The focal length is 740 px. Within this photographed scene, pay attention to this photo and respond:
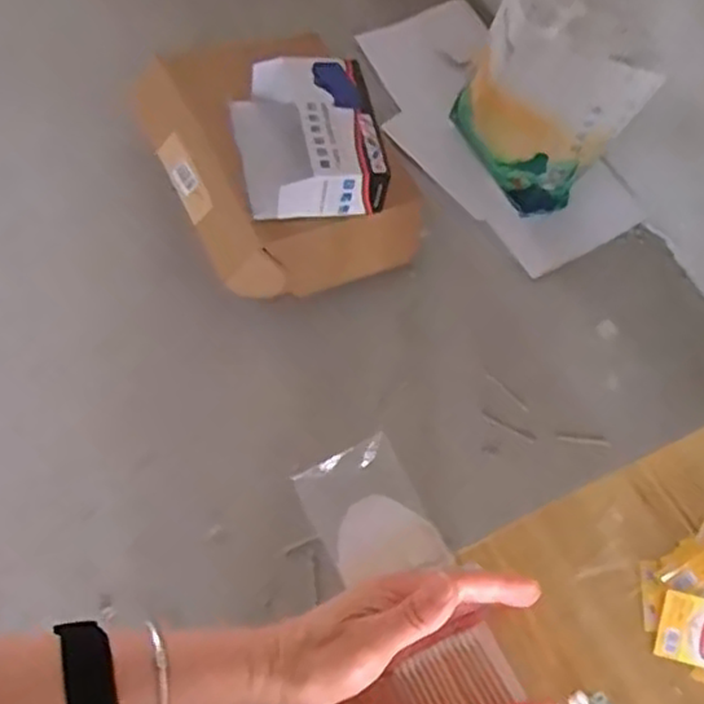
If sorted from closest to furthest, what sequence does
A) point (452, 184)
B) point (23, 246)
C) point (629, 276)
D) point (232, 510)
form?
point (232, 510) → point (629, 276) → point (452, 184) → point (23, 246)

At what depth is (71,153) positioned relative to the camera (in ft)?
6.616

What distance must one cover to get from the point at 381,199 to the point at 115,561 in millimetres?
695

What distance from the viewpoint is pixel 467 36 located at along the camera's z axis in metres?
1.691

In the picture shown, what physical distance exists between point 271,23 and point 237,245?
33.26 inches

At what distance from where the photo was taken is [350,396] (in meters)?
1.165

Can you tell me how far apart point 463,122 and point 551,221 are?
254mm

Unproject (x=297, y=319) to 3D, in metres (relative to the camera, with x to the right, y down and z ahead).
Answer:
(-0.089, -0.051, 1.228)

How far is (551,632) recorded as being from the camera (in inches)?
16.92

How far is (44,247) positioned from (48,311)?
0.520ft

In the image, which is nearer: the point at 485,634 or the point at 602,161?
the point at 485,634

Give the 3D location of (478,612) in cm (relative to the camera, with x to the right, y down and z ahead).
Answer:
(7.5, 15.6, 42.3)

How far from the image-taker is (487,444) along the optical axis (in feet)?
3.659

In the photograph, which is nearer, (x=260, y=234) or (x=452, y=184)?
(x=260, y=234)

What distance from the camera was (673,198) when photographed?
1.226 meters

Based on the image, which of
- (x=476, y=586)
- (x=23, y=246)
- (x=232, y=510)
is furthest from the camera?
(x=23, y=246)

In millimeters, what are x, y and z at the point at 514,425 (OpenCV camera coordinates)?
(251, 114, 1125)

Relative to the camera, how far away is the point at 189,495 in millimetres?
1146

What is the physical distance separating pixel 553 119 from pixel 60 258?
4.195 feet

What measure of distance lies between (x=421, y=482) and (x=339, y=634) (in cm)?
76.5

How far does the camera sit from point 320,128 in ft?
3.920

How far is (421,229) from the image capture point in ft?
4.088

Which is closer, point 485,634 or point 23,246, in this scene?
point 485,634
